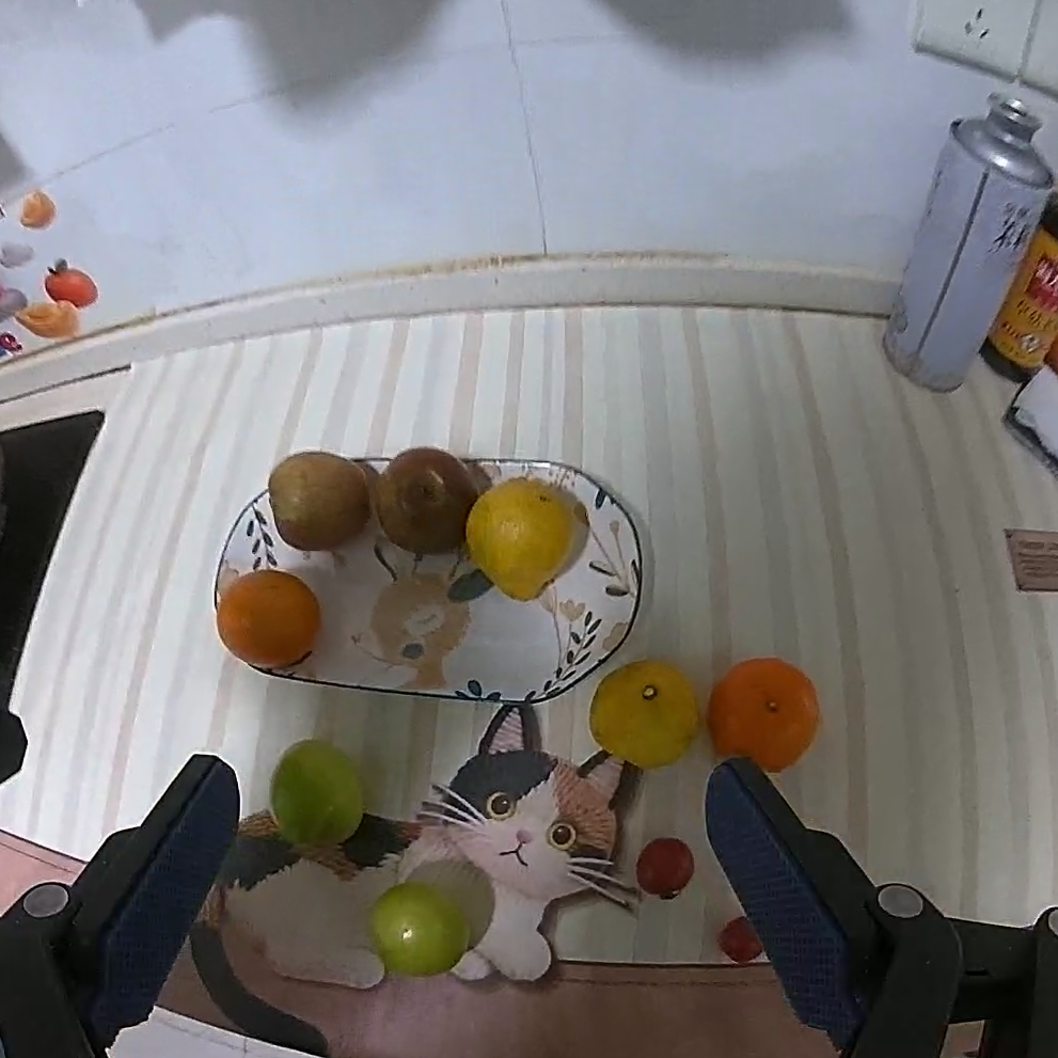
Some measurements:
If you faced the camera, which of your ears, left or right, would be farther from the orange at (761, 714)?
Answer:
Right
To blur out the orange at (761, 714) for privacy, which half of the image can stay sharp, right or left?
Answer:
Left
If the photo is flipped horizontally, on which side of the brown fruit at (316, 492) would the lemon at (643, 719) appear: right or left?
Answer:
Left
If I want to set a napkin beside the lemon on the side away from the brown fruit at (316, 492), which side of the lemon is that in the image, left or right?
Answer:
Right
